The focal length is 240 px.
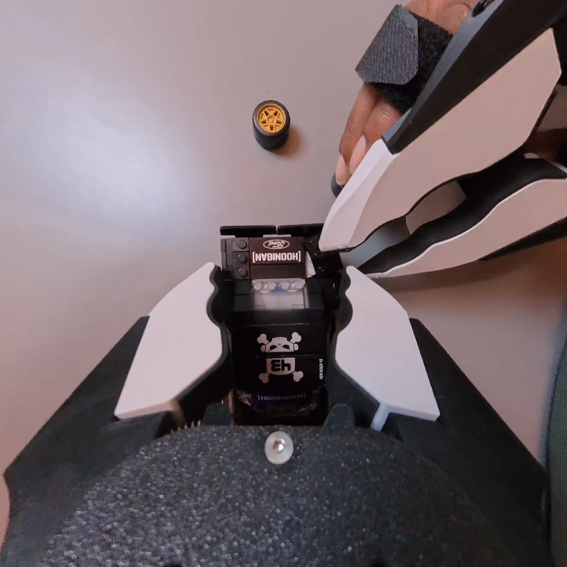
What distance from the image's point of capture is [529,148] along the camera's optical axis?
0.320ft

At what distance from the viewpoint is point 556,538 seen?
6.84 inches

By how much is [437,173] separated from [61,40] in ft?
0.776

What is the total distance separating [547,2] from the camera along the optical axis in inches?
2.13

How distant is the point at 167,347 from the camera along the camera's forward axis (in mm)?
75

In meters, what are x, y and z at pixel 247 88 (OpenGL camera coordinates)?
(-0.024, 0.131, -0.161)

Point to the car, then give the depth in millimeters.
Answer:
[277,322], 127 millimeters

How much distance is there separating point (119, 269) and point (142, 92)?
0.384 feet

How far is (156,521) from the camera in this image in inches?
1.55

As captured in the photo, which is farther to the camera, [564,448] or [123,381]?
[564,448]

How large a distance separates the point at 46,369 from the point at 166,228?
0.396 feet

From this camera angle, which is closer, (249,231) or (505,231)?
(505,231)

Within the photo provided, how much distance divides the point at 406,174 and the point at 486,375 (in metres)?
0.179

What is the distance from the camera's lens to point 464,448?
2.09 inches

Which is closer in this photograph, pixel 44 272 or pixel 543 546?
pixel 543 546

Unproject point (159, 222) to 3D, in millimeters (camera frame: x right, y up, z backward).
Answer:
(-83, 41, -159)

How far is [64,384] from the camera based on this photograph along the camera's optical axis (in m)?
0.157

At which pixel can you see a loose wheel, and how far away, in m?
(271, 124), 0.149 m

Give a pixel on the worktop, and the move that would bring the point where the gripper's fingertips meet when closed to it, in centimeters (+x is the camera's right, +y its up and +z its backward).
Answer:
(122, 122), offset (-10.3, 9.5, -1.2)

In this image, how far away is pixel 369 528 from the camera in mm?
39
